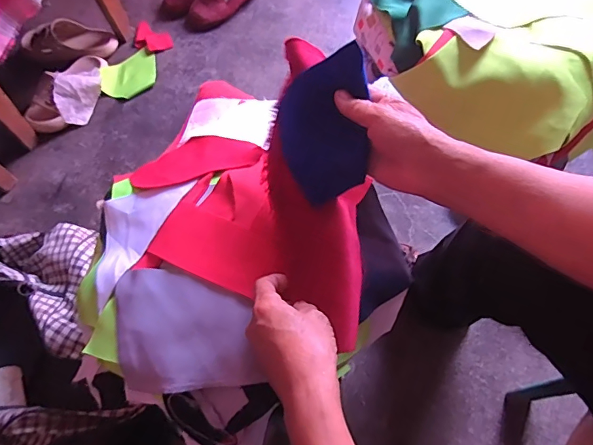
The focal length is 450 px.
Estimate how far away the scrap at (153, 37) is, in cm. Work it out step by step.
Edges: (136, 29), (172, 47)
Actual size ≈ 9.5 cm
Apparent size = sqrt((172 - 136)^2 + (47 - 29)^2) = 40 px
Distance from the camera = focal length * actual size / apparent size = 450 * 9.5 / 40 = 106.9 cm
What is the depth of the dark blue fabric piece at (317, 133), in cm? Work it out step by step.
Edges: (316, 63), (339, 196)
Actual size ≈ 12.4 cm
Apparent size = sqrt((339 - 316)^2 + (196 - 63)^2) = 135 px
Distance from the camera = focal length * actual size / apparent size = 450 * 12.4 / 135 = 41.3 cm
